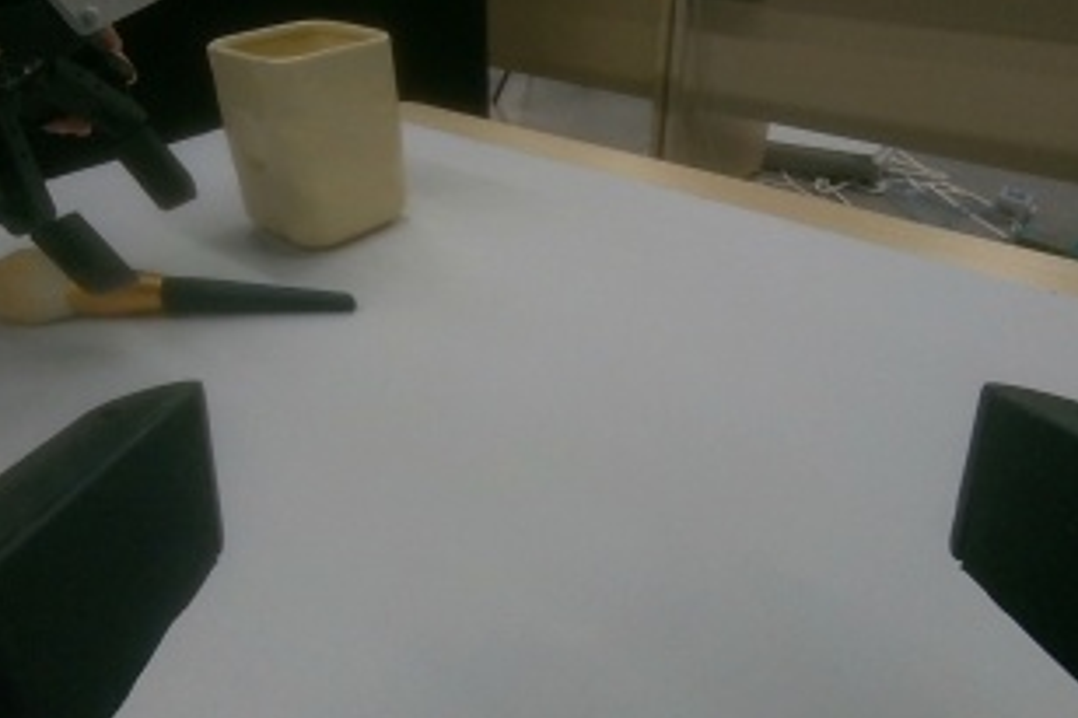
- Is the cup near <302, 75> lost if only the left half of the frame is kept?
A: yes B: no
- B
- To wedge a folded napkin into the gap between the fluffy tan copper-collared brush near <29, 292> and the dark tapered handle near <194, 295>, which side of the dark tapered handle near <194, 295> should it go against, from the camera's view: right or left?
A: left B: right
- A
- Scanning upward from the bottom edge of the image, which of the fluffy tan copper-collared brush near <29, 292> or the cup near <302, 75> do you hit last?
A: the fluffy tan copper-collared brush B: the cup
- B
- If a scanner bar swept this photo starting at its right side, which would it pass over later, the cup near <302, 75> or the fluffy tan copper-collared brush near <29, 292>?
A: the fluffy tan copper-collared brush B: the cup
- A
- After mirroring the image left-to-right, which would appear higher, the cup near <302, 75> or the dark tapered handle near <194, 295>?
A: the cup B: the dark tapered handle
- A
